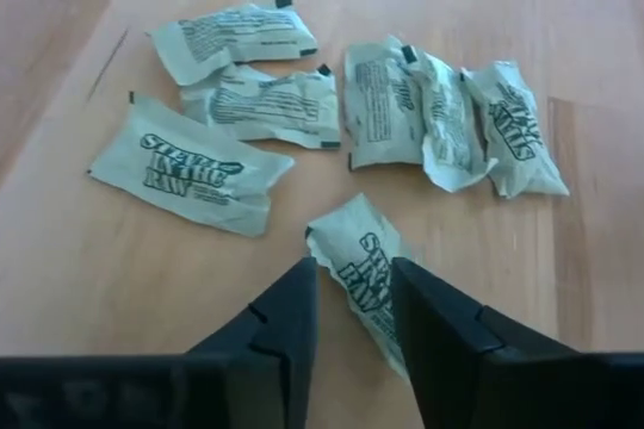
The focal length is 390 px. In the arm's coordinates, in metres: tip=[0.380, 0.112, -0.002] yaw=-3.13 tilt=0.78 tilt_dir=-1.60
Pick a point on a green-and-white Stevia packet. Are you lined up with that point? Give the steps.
Green-and-white Stevia packet: at (202, 174)
Spot straight below the gripper: (363, 280)
Gap right in the picture: about -0.047 m
Gap up in the picture: about 0.031 m
Picture right, in the arm's axes = (cos(yaw), sin(yaw)) = (cos(-3.13), sin(-3.13)) = (-1.000, -0.012)
Picture up, in the arm's axes = (-sin(yaw), cos(yaw)) = (0.012, -1.000)
Move = gap right * picture right + gap up * picture up = -0.047 * (-1.000, -0.012) + 0.031 * (0.012, -1.000) = (0.047, -0.030) m
New position = tip + move = (0.380, 0.112) + (0.047, -0.030) = (0.427, 0.082) m
Length of the move = sqrt(0.047^2 + (-0.030)^2) = 0.056 m
Lined up (within 0.02 m)? 0.056 >= 0.02, so no
